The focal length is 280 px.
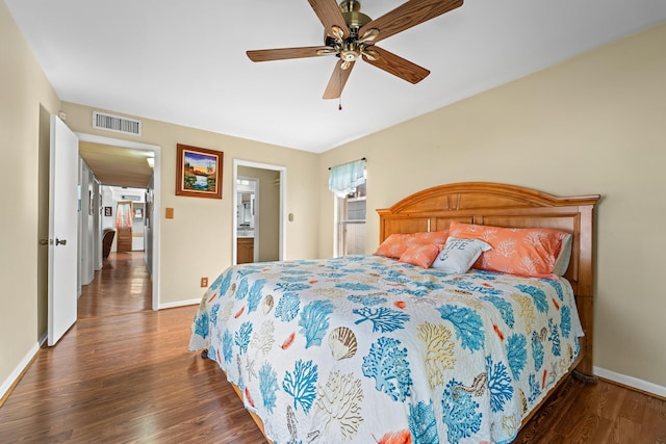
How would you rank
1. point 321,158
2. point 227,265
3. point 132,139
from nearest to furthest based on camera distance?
point 132,139 → point 227,265 → point 321,158

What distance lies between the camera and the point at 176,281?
3670 millimetres

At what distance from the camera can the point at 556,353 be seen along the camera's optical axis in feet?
5.28

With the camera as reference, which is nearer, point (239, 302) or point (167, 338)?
point (239, 302)

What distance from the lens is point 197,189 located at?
3836 mm

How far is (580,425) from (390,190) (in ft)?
8.84

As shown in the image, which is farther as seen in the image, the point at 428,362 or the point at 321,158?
the point at 321,158

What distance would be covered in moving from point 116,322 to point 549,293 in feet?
12.7

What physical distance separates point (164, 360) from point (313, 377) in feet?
5.81

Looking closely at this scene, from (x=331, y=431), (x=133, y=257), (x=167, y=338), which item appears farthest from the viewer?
(x=133, y=257)

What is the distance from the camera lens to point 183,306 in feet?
12.1

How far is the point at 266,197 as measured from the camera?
5.97 meters

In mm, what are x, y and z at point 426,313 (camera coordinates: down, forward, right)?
(355, 1098, 361)

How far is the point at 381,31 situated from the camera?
160cm

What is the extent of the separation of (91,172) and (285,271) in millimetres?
6040

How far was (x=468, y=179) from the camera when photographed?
282 centimetres

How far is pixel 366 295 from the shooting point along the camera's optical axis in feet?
4.37

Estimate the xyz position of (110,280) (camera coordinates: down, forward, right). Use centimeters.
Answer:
(108, 527, -413)

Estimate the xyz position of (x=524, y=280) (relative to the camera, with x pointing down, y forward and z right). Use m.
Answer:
(0.36, 1.75, 1.19)

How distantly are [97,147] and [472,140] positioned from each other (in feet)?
16.2

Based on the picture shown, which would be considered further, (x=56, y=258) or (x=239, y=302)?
(x=56, y=258)

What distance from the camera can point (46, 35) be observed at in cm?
203

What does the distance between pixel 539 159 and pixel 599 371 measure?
1.64 metres
